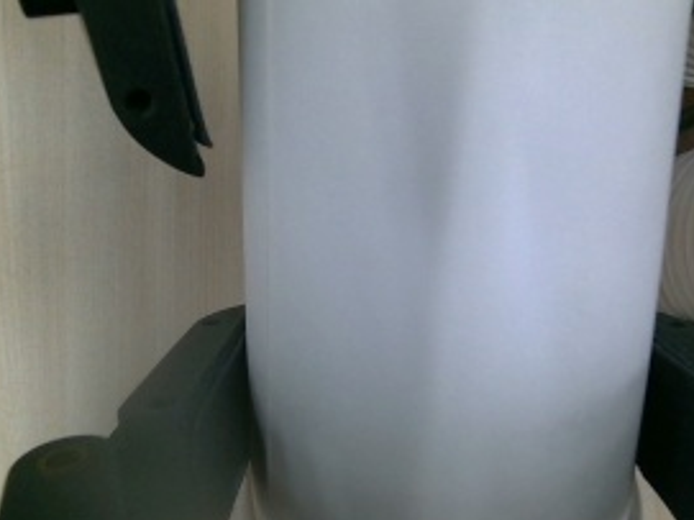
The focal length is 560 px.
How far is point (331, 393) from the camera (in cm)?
6.9
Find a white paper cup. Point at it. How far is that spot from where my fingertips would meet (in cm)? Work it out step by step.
Where the fingertips would meet: pixel (430, 339), depth ≈ 11.2 cm
White paper cup: pixel (459, 121), depth ≈ 5.7 cm
Forward = object depth − fingertip depth = 5.7 − 11.2 = -5.5 cm
Right of the fingertips ≈ -0.1 cm
Down from the fingertips ≈ -2.6 cm
Total distance = √(forward² + right² + down²) = √((-5.5)² + (-0.1)² + (-2.6)²) = 6.1 cm
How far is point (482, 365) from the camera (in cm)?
6.4
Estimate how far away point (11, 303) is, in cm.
20.3
